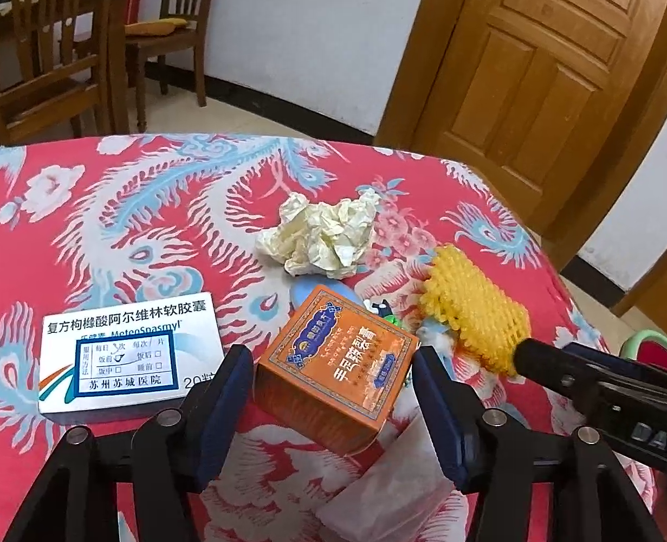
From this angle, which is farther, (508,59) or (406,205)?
(508,59)

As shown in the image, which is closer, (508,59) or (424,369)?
(424,369)

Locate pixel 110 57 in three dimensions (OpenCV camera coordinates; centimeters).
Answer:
(-74.6, -70.6, 76.0)

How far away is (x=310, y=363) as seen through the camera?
112mm

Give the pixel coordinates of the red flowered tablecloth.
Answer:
[72,242]

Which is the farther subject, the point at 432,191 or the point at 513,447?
the point at 432,191

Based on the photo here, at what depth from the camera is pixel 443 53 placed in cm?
115.1

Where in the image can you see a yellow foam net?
(473, 308)

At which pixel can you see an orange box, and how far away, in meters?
[336,369], 0.112 meters

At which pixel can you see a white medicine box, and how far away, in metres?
(126, 355), 0.118 metres

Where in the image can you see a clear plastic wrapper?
[386, 497]

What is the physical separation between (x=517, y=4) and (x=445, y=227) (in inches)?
53.42

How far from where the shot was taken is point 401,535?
95 millimetres

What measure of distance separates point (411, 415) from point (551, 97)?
145.0 cm

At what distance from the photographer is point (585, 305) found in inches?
44.23

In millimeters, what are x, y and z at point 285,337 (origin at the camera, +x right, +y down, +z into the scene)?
(-17, 24, 117)

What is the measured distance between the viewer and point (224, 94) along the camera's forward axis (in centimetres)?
152.4

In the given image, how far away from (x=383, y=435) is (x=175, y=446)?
102mm

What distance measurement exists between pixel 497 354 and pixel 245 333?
0.446 feet

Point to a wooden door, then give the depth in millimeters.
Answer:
(559,36), 845 millimeters

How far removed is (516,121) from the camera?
117.6 cm

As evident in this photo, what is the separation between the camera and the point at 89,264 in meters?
0.16

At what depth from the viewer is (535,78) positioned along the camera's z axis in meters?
1.02
